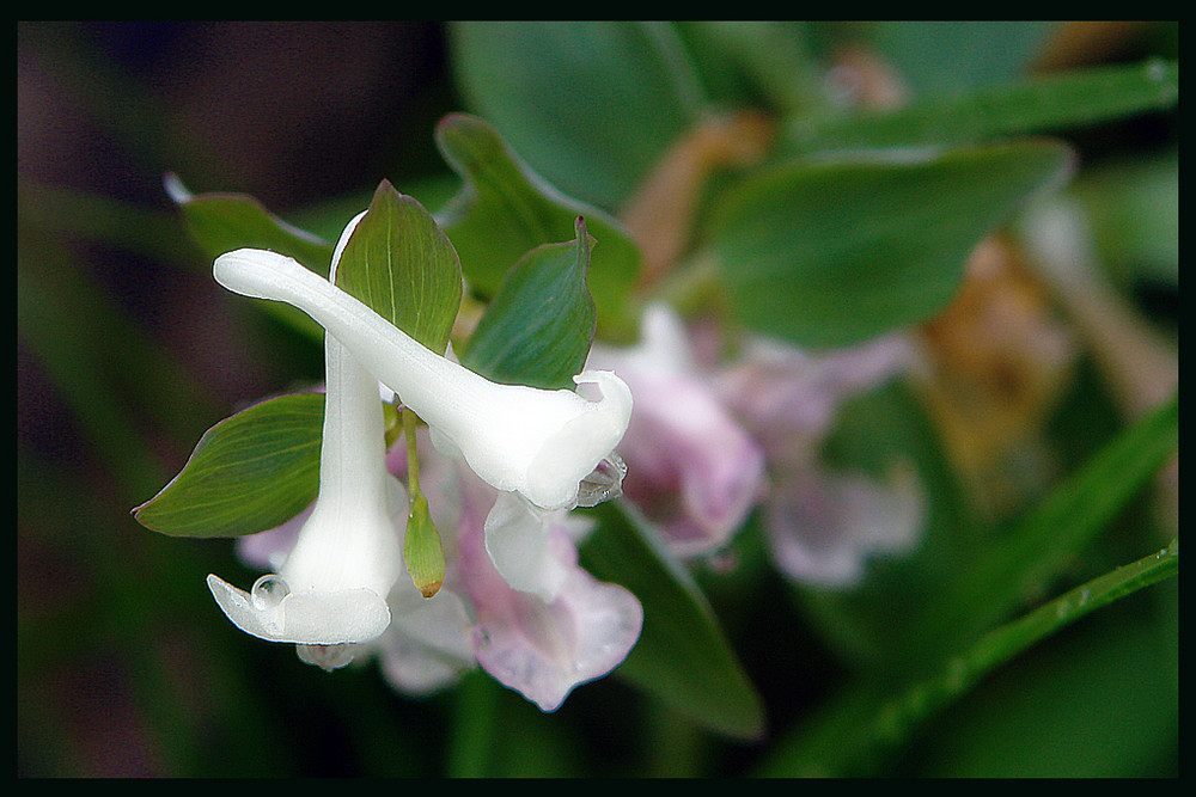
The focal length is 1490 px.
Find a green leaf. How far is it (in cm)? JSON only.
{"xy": [962, 672], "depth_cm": 8.5}
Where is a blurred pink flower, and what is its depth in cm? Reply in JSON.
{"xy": [681, 441], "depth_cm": 8.7}
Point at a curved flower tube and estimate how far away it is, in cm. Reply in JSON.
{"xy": [333, 534], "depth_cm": 6.7}
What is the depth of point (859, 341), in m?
0.101
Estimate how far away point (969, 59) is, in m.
0.125
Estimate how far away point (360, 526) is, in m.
0.067
